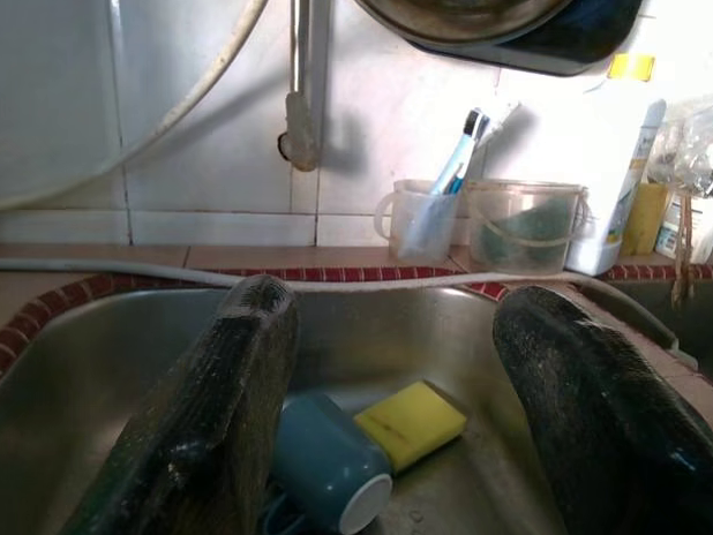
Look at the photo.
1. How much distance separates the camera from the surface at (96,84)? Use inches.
16.2
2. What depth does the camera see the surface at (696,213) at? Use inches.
22.2
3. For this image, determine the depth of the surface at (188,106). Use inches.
16.0
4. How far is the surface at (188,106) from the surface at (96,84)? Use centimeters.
8.6
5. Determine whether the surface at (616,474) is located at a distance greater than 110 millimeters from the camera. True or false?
false
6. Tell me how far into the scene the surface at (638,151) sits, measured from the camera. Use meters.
0.463
